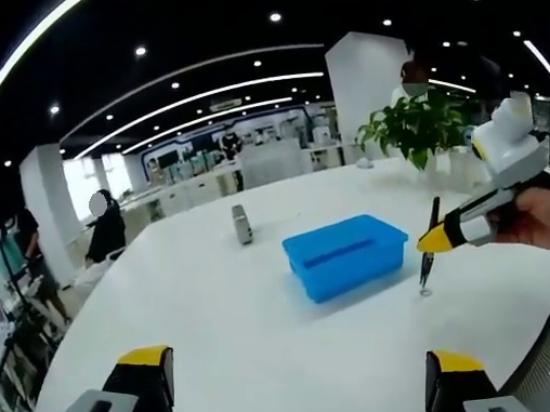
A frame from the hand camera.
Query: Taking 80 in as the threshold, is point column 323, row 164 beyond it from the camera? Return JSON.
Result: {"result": true}
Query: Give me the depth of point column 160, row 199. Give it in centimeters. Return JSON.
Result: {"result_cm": 254.0}
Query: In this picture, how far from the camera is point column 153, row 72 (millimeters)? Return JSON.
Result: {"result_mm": 2703}
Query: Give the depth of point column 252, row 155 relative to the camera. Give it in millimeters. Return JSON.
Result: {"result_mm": 1722}
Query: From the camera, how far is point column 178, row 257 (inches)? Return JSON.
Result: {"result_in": 22.0}
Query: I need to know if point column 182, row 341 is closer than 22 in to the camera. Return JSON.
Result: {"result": true}
